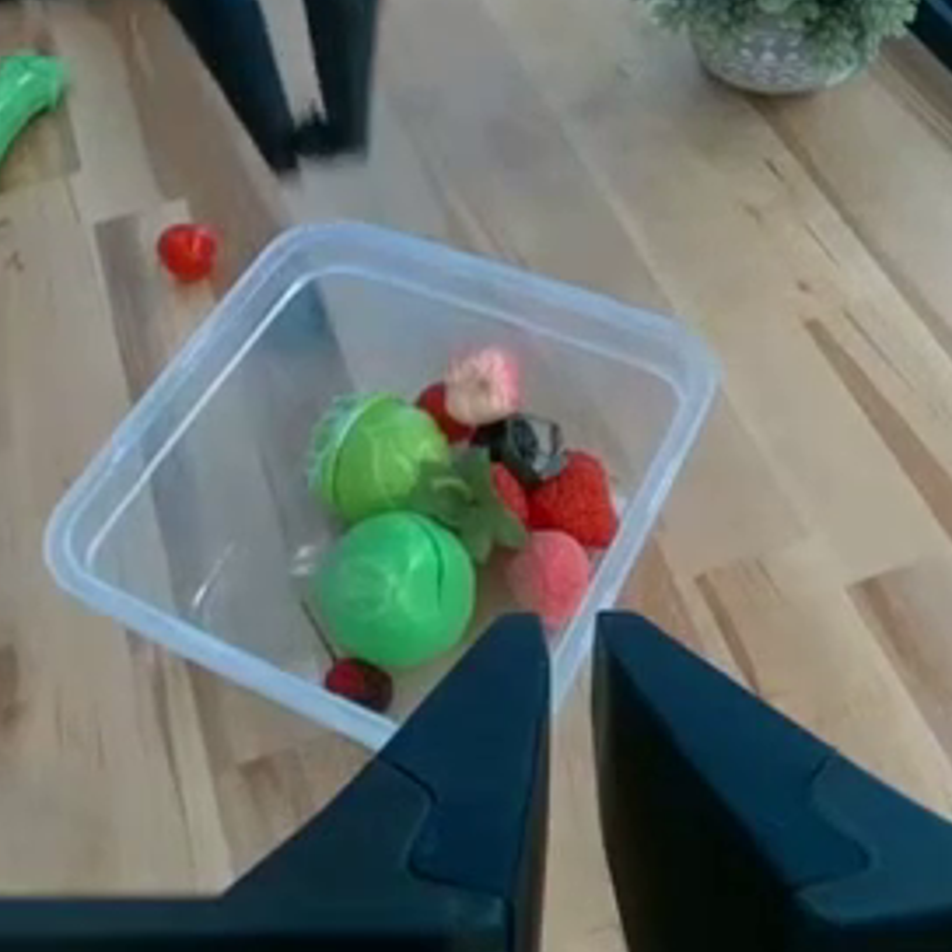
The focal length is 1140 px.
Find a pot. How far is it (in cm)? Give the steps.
Pixel: (771, 64)
Endpoints: (698, 56), (824, 56)
Apparent span = 824 − 698 = 126 px
True span ≈ 6.0 cm
Distance from the camera = focal length × true span ÷ apparent span = 1140 × 6.0 ÷ 126 = 54.3 cm
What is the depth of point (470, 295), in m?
0.47
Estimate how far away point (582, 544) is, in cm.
40.5
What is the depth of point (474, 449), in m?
0.41
